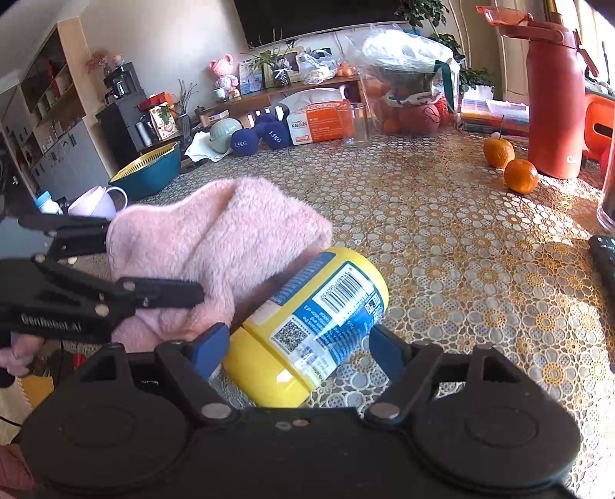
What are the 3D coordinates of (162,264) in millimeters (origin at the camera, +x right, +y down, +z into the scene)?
(-77, 1, 145)

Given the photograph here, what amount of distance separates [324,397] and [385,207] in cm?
22.8

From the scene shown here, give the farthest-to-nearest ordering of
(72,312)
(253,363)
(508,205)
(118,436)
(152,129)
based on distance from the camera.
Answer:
(152,129) > (508,205) > (253,363) > (72,312) > (118,436)

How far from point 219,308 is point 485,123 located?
1.905 feet

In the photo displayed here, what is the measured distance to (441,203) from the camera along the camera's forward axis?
0.996 ft

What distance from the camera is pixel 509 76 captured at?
1.020m

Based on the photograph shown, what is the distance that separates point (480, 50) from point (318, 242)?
1854 millimetres

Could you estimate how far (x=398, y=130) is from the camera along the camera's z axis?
0.497m

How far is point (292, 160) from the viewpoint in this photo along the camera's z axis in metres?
0.502

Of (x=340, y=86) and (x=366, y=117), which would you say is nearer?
(x=366, y=117)

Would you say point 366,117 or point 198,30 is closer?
point 366,117

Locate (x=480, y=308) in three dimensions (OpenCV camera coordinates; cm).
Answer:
(14.0, 3.6, 19.1)

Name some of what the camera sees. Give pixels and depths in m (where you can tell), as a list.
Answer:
- yellow container (319,307)
- towel (215,238): 0.148 m
- table (461,269): 0.225 m

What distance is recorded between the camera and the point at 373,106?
0.518 m

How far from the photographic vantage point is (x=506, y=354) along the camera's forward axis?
0.156 metres

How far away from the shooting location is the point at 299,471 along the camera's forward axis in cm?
4.0

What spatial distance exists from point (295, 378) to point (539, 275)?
230 millimetres

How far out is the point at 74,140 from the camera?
2285mm
